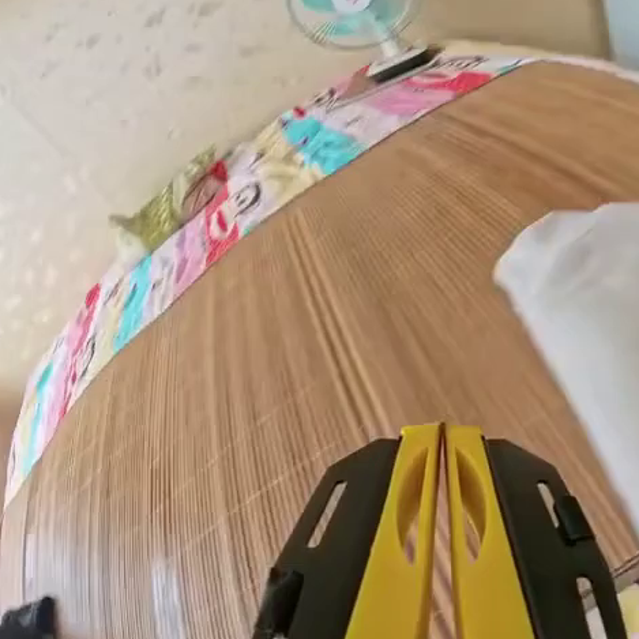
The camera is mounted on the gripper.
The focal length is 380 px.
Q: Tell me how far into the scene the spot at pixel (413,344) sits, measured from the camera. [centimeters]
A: 41.8 centimeters.
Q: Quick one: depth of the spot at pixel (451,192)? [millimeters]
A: 566 millimeters.
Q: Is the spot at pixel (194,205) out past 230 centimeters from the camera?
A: Nope.
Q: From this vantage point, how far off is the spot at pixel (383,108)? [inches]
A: 39.8 inches.
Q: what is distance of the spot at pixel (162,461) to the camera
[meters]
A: 0.584 meters.
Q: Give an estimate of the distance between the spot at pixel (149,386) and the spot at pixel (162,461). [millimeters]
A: 229 millimeters.
